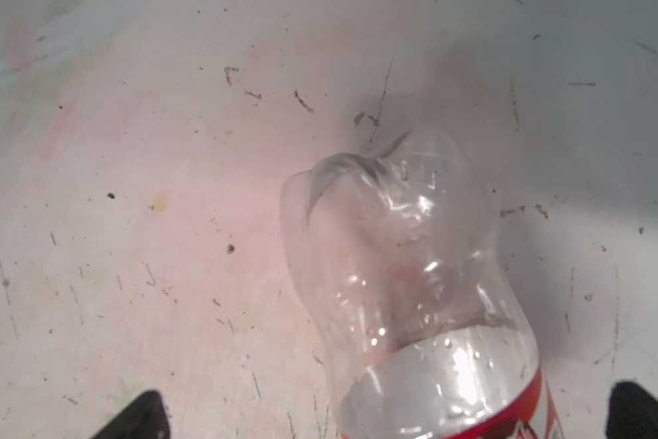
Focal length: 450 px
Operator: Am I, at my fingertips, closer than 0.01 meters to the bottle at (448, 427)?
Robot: Nope.
